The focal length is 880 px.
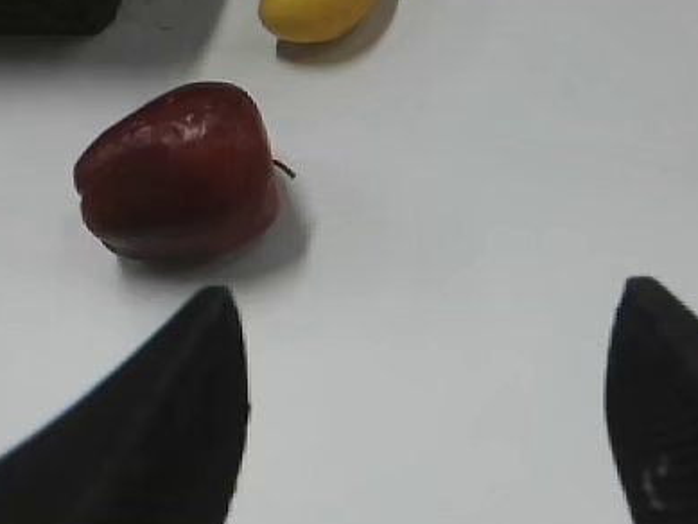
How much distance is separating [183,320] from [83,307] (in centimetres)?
28.8

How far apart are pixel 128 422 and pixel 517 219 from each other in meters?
0.33

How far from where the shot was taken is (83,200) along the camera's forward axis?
0.36 meters

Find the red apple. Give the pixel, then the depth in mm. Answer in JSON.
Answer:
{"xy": [182, 173], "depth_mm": 345}

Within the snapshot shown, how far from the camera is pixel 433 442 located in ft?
1.14

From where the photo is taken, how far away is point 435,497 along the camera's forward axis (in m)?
0.34

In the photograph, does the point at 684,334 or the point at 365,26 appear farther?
the point at 365,26

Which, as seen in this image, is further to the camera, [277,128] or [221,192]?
[277,128]

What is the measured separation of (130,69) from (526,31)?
0.690 feet

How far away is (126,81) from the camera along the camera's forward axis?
451 mm

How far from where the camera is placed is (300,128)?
0.43m

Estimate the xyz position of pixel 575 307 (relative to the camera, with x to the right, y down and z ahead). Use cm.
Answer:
(9.8, 2.0, 37.8)

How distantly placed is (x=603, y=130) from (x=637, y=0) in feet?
0.34

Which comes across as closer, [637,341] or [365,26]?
[637,341]

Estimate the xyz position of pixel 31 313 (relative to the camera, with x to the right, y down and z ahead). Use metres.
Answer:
(-0.129, 0.020, 0.384)

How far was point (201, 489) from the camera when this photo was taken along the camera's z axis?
0.350ft

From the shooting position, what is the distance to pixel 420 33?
46.9 centimetres

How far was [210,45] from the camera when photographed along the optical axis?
0.46 metres
